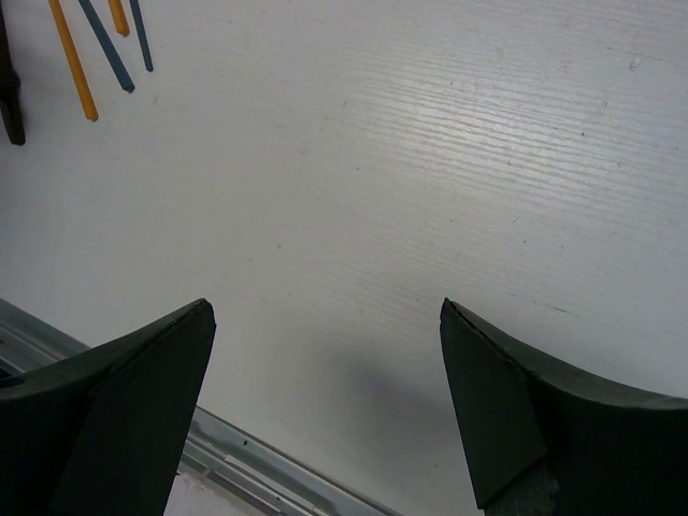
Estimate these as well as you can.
How far ahead of the fingertips is the orange chopstick located at <72, 58>, measured along the gripper's pointing direction? Measure in mm. Around 244 millimeters
Is the orange chopstick located at <72, 58> positioned to the left or right of the gripper in this frame? Left
